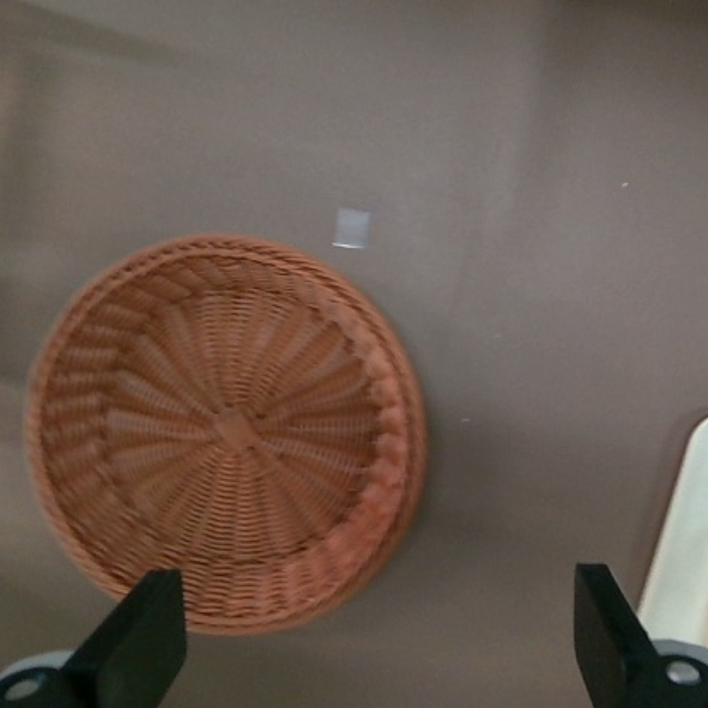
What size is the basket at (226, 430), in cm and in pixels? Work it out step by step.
Physical size ≈ 29.1 cm
Edges: (225, 236), (225, 633)
Size in pixels = 633 - 236 = 397 px
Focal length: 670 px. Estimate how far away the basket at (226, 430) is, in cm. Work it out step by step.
Distance from the camera = focal length · physical size / size in pixels = 670 · 29.1 / 397 = 49.1 cm
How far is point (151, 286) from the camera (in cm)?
49.2
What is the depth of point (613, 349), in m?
0.53
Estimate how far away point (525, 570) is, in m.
0.54
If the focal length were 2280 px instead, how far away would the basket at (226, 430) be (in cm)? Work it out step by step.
Distance from the camera = focal length · physical size / size in pixels = 2280 · 29.1 / 397 = 167.1 cm
